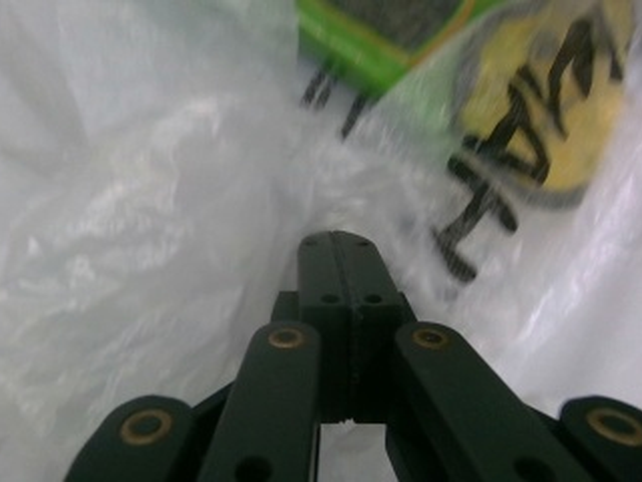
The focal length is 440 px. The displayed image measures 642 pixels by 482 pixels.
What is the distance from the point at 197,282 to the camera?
106mm

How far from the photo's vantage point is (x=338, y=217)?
12.0 centimetres

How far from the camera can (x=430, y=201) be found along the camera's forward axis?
13.0 centimetres

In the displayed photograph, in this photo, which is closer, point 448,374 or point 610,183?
point 448,374

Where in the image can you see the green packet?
(378, 41)

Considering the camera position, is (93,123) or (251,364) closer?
(251,364)

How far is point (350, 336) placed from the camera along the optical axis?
7.7 centimetres

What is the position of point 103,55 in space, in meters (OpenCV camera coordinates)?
(-0.064, -0.055, 0.124)

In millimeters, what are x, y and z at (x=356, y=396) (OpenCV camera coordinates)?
(6, 28, 78)

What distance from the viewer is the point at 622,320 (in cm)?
15.0

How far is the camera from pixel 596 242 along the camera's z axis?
0.15 meters

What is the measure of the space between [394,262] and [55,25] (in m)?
0.12

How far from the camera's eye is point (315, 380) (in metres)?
0.06

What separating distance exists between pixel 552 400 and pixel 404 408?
0.09 metres

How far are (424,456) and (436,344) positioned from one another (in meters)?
0.02

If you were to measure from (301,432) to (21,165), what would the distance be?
0.369ft

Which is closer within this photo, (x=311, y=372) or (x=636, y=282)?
(x=311, y=372)

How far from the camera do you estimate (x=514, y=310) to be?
143 mm
